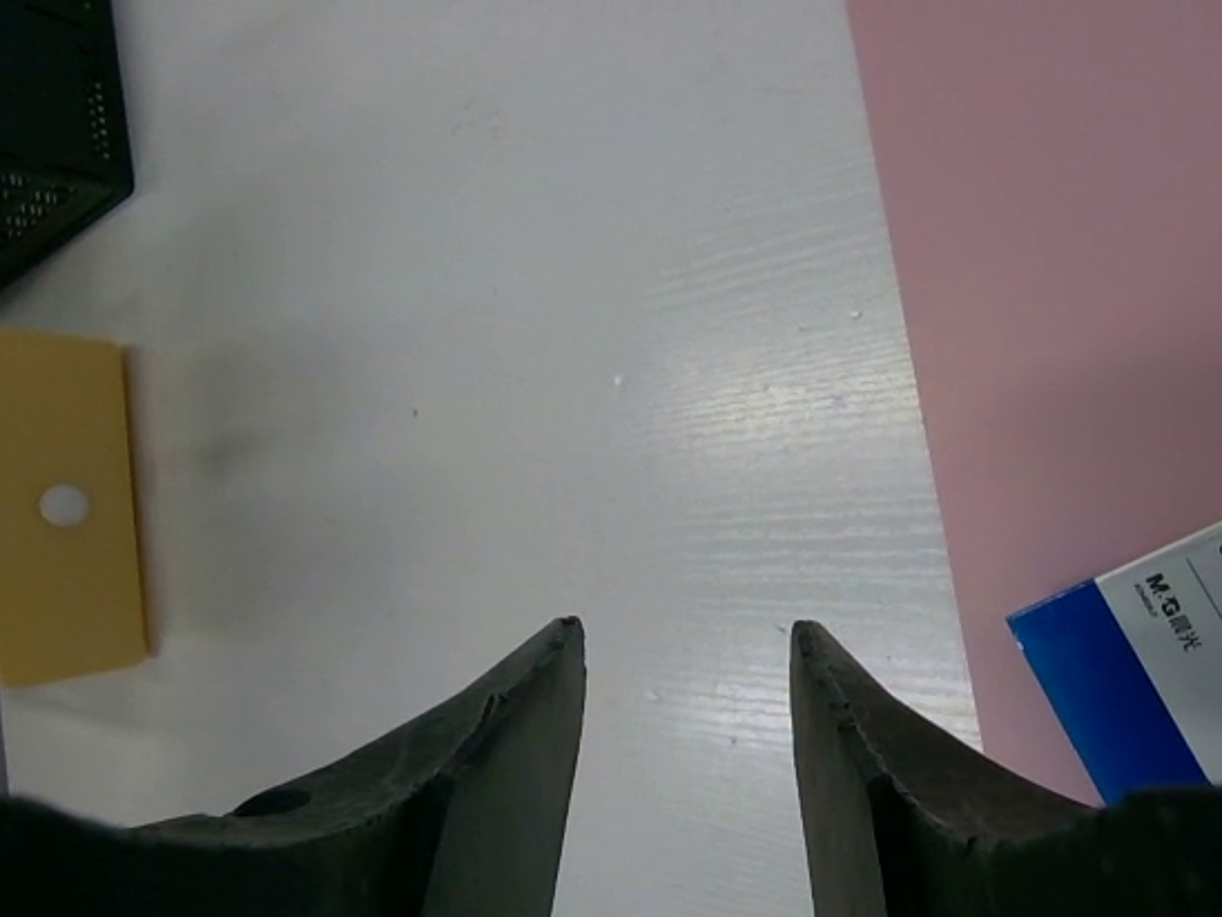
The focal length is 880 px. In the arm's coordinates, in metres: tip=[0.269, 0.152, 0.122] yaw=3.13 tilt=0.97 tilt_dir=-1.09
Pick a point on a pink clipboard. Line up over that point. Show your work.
Pink clipboard: pixel (1149, 199)
Going straight down, the gripper lands at: (932, 579)
Offset right in the picture: about 0.052 m
Offset up in the picture: about 0.093 m
Picture right, in the arm's axes = (cos(yaw), sin(yaw)) = (cos(3.13), sin(3.13)) = (-1.000, 0.012)
Picture up, in the arm's axes = (-sin(yaw), cos(yaw)) = (-0.012, -1.000)
Move = offset right * picture right + offset up * picture up = 0.052 * (-1.000, 0.012) + 0.093 * (-0.012, -1.000) = (-0.053, -0.092) m
New position = tip + move = (0.269, 0.152) + (-0.053, -0.092) = (0.216, 0.060) m
Length of the move = sqrt((-0.053)^2 + (-0.092)^2) = 0.106 m
Lined up before the move (within 0.02 m)? 0.106 >= 0.02, so no
